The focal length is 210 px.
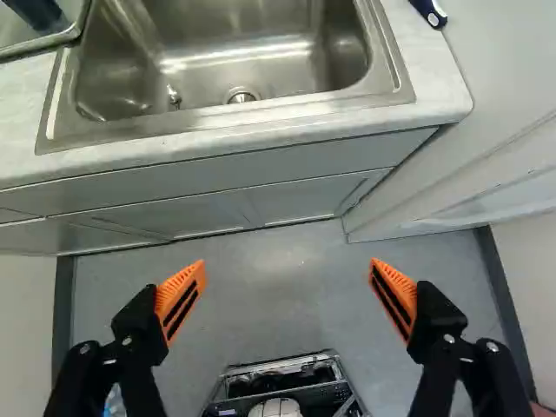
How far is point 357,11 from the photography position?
1.263 feet

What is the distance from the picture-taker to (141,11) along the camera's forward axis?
18.89 inches

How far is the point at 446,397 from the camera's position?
0.080 m

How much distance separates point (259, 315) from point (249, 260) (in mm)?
283

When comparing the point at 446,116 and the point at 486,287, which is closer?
the point at 446,116

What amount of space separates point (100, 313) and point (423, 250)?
1.738m

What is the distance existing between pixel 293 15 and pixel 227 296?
44.67 inches

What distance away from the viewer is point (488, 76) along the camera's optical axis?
29.8cm

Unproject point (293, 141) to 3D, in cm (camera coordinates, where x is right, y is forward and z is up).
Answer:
(1.2, 34.7, 12.6)

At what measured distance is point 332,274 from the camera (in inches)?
43.32

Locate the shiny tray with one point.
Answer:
[43,41]

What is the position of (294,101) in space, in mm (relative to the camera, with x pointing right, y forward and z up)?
(14, 336, 187)

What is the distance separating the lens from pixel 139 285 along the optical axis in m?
1.080

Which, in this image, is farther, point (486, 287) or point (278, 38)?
point (486, 287)

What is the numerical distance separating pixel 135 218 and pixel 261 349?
0.832 metres

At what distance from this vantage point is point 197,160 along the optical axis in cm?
36.2

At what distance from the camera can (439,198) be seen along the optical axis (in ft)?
1.432

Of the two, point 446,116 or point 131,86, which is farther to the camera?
point 131,86
